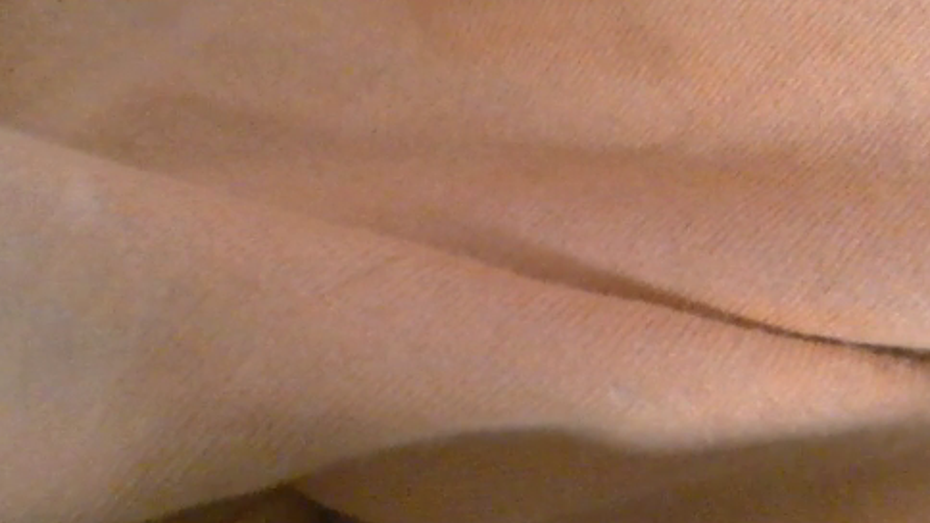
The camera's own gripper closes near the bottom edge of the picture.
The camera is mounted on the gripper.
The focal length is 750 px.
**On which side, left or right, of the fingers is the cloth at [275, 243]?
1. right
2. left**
2

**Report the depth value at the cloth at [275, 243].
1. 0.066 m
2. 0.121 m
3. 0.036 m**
1

